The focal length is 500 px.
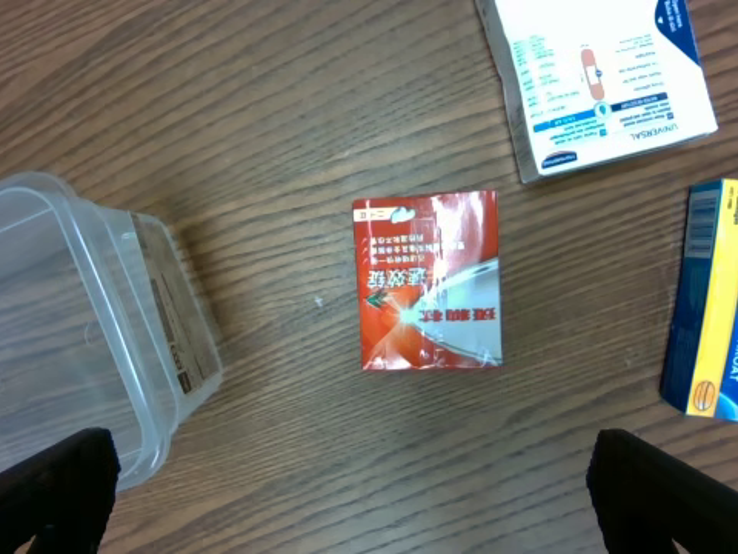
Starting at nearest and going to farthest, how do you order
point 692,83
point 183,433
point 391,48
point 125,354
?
point 125,354, point 692,83, point 391,48, point 183,433

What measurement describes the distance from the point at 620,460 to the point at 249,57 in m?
0.269

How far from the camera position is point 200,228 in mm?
287

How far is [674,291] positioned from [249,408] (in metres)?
0.241

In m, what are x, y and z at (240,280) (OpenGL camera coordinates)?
(-0.075, -0.002, -0.287)

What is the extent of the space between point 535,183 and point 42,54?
297 millimetres

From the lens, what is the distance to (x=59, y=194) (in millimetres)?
188

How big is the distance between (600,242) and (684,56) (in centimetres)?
9.2

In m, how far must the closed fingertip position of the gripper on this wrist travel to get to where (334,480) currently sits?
0.214

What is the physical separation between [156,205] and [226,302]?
71 millimetres

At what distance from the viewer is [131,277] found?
0.213m

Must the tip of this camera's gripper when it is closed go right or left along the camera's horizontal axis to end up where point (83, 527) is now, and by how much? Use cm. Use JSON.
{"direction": "left", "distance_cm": 4.5}

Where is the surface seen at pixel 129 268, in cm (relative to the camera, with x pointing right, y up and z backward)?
(-10.5, 0.4, -21.5)

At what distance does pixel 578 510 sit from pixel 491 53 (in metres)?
0.253

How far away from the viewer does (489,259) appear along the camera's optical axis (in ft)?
0.800

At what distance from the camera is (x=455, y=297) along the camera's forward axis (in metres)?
0.246

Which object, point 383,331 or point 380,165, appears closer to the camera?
point 383,331

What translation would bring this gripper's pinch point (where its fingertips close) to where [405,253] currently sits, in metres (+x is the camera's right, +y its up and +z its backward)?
(0.022, 0.046, -0.151)

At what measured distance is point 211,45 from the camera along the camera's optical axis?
0.278 m

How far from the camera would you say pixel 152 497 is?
302 mm

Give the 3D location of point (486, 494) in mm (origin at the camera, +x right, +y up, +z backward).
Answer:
(66, -122, -283)

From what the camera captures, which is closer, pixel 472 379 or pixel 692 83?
pixel 692 83

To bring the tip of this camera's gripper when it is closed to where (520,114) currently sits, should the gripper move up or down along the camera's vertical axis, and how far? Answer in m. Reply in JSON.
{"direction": "up", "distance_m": 0.110}

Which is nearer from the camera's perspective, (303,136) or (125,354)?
(125,354)

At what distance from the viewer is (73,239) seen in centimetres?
18.8

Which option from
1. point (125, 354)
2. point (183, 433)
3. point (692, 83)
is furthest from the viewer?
point (183, 433)

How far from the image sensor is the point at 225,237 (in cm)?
28.6
